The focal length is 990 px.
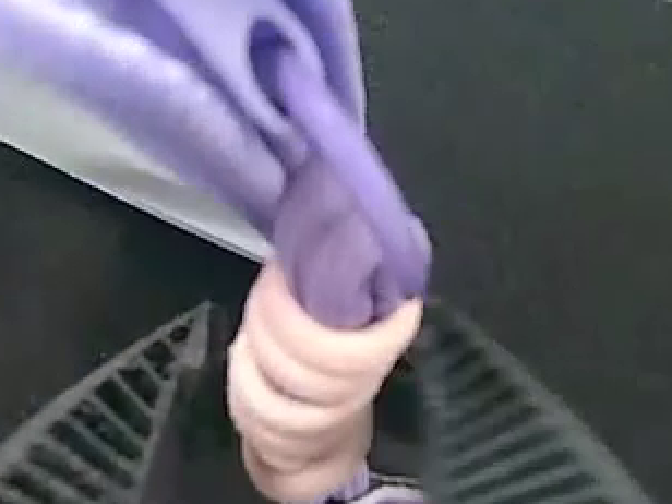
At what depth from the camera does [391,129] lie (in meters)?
0.284

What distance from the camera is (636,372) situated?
24.7 centimetres

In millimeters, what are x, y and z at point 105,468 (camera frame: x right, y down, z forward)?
(-24, 23, 104)

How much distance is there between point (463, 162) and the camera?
27.9cm

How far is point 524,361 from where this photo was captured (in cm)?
24.7

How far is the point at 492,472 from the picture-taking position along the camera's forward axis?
0.103 metres

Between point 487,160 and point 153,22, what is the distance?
8.00 inches

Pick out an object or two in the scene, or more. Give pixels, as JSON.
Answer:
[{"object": "slider", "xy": [252, 57]}]

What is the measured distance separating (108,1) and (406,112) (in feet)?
0.683

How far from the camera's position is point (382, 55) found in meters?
0.299

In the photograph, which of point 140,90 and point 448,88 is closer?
point 140,90

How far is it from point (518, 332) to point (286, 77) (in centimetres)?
17.4

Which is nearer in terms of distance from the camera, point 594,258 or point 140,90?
point 140,90

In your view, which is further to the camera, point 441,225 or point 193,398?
point 441,225

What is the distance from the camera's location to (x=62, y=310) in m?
0.245

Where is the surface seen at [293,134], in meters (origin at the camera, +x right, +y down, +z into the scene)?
(-0.004, -0.011, 0.090)

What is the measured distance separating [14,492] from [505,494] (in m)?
0.048

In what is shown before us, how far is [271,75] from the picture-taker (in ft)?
0.290
